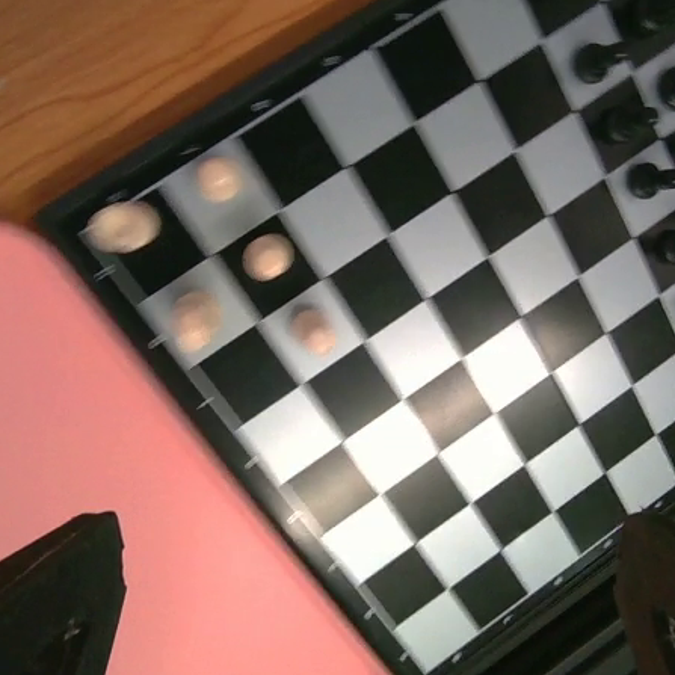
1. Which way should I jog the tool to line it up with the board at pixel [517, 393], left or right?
right
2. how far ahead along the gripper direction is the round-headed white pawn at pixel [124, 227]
115 millimeters
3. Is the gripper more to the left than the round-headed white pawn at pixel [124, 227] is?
no
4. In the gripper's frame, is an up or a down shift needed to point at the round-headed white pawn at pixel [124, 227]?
up
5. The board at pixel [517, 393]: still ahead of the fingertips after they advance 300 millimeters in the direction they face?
no
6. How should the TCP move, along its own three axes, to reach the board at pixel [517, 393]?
right by 67 millimeters; down by 65 millimeters; forward by 162 millimeters
